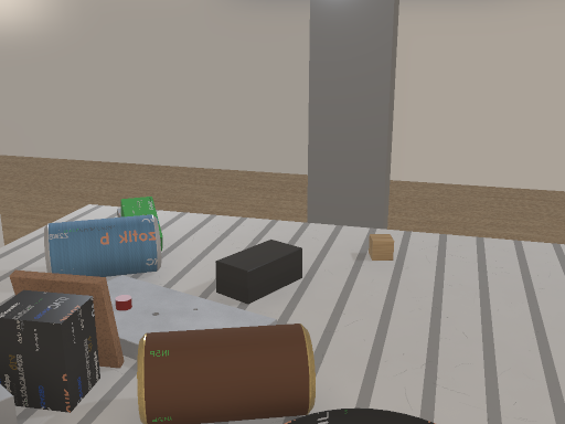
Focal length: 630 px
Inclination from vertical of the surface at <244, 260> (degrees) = 90 deg
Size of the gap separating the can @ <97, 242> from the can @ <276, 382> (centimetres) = 22.8 centimetres
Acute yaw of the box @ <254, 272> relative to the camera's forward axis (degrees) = 40 deg
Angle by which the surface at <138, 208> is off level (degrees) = 27 deg
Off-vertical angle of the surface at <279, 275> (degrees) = 0 deg
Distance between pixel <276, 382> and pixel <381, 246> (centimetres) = 36.2 centimetres
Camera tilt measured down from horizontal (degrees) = 17 deg
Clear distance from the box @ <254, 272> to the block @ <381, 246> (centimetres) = 10.3 centimetres
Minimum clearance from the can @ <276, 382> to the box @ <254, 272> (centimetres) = 15.2 centimetres
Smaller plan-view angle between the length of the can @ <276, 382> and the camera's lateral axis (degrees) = 8 deg
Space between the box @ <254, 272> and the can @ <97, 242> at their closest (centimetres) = 7.7 centimetres
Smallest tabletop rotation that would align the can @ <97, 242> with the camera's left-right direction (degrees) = 17 deg
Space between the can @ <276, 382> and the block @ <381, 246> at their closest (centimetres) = 28.9 centimetres
